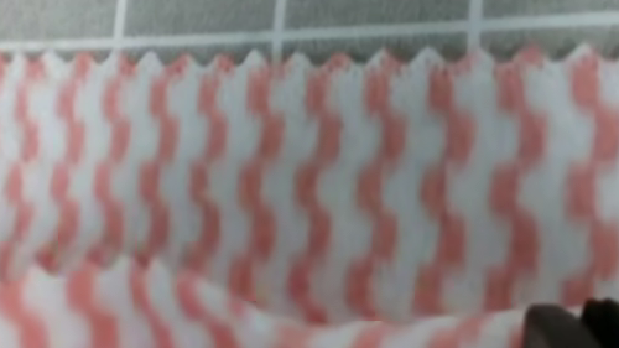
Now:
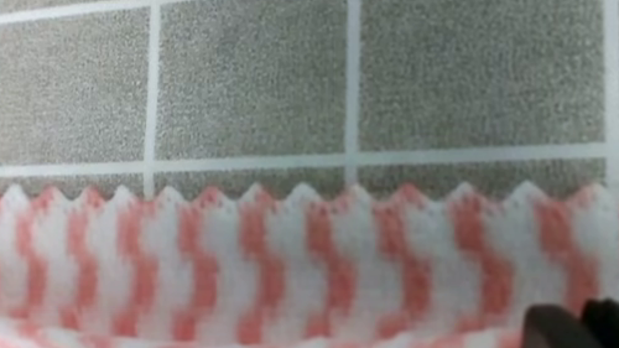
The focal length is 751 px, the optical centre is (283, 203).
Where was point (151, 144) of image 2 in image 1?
[281, 15]
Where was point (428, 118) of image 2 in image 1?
out of view
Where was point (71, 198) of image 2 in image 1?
[203, 64]
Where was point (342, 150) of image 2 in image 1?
[466, 17]
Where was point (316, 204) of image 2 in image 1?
[439, 67]
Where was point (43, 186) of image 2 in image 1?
[176, 54]
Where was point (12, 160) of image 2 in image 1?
[146, 31]
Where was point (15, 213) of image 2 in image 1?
[150, 77]
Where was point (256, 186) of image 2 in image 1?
[382, 51]
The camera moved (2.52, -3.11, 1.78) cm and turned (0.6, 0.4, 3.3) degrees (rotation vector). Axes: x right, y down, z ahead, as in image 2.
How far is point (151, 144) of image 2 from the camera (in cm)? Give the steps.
In image 1: (281, 15)
Lens distortion: small
Without the rotation = (281, 15) rotated by (-0.6, -0.4, -3.3) degrees = (265, 24)
Shift in y = 24 - 144 = -120 px
Pixels from centre = 24 - 203 = -179 px
Depth = (focal length · move down - pixels from centre · move ahead) / shift = (751 · (-3.11) - (-179) · 1.78) / (-120) = (-2335.61 - (-318.62)) / (-120) = -2016.99 / (-120) = 16.8 cm
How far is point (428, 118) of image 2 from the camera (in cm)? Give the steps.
In image 1: out of view, so can't triangulate
Depth by eye ≈ 14.5 cm
